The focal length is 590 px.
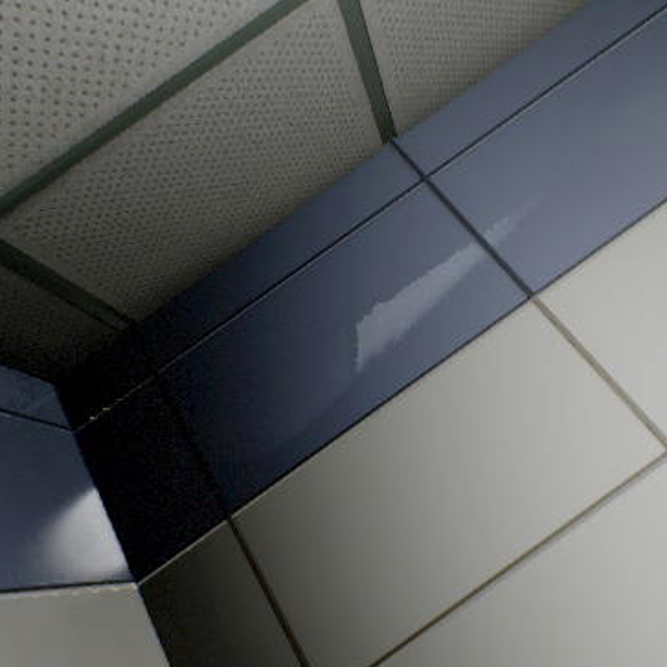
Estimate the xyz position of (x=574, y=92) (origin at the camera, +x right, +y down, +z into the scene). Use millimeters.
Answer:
(728, -722, 1730)

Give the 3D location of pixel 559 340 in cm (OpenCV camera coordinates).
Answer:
(59, 2, 149)

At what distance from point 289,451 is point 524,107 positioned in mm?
1236

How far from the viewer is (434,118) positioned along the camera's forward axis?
6.03 feet

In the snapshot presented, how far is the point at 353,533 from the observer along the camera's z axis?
58.1 inches

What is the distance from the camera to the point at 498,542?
4.50ft

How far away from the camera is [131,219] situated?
5.07ft

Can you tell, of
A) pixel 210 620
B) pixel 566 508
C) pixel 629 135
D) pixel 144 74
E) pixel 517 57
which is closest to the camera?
pixel 144 74

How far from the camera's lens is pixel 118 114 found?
1303mm

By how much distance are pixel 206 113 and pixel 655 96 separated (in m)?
1.26

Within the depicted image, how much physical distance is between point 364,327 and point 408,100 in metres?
0.70

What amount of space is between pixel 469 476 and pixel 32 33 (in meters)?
1.31

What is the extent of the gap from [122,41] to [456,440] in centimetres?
116

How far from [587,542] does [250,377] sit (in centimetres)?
97

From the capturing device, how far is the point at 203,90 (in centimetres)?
136

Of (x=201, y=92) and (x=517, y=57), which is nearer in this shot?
(x=201, y=92)

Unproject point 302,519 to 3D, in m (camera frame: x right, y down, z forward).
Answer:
(-0.08, 0.48, 1.53)

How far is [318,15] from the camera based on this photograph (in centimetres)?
137

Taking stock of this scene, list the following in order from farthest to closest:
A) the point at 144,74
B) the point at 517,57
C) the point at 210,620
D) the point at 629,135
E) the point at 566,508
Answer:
the point at 517,57
the point at 629,135
the point at 210,620
the point at 566,508
the point at 144,74

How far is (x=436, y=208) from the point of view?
1.73 m

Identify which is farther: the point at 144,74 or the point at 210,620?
the point at 210,620

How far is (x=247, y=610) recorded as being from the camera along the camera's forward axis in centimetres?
149

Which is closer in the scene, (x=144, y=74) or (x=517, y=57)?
(x=144, y=74)
